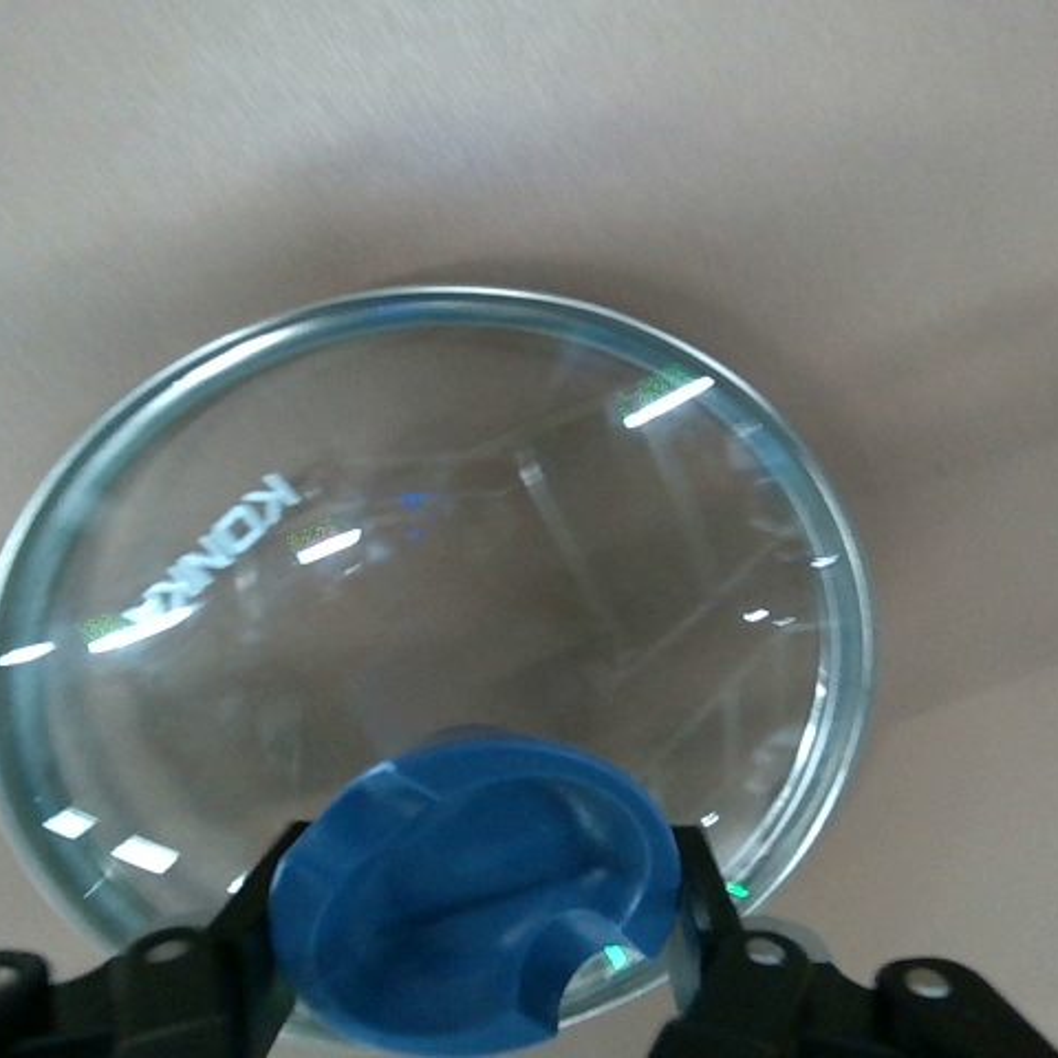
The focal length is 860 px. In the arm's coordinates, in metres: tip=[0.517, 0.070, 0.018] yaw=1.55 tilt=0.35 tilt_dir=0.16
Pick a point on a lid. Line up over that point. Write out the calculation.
Lid: pixel (397, 516)
Spot straight below the gripper: (493, 772)
Gap right in the picture ≈ -0.015 m
Gap up in the picture ≈ 0.061 m
Picture right, in the arm's axes = (cos(yaw), sin(yaw)) = (cos(1.55), sin(1.55)) = (0.021, 1.000)
Picture up, in the arm's axes = (-sin(yaw), cos(yaw)) = (-1.000, 0.021)
Move = gap right * picture right + gap up * picture up = -0.015 * (0.021, 1.000) + 0.061 * (-1.000, 0.021) = (-0.061, -0.014) m
New position = tip + move = (0.517, 0.070) + (-0.061, -0.014) = (0.456, 0.056) m
Length of the move = sqrt((-0.061)^2 + (-0.014)^2) = 0.063 m
Lined up already (within 0.02 m)? 0.063 >= 0.02, so no
